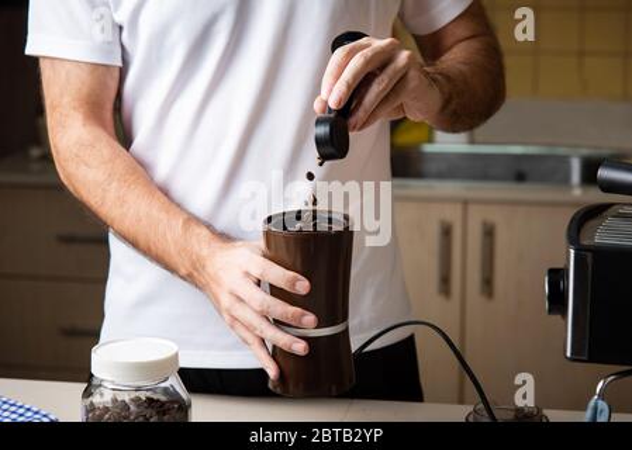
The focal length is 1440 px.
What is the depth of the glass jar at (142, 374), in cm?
138.2
